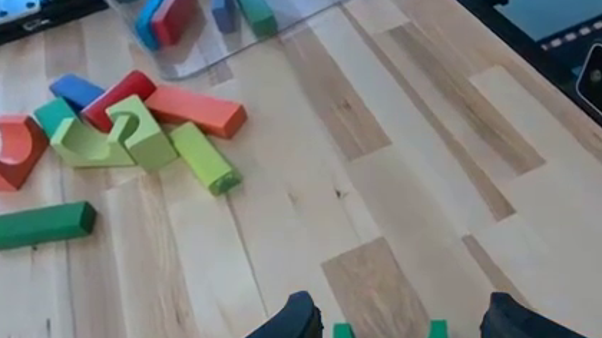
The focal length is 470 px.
- hand-frame displacement to the red block at [134, 85]: 8.0 inches left, 1.7 inches up and 12.7 inches forward.
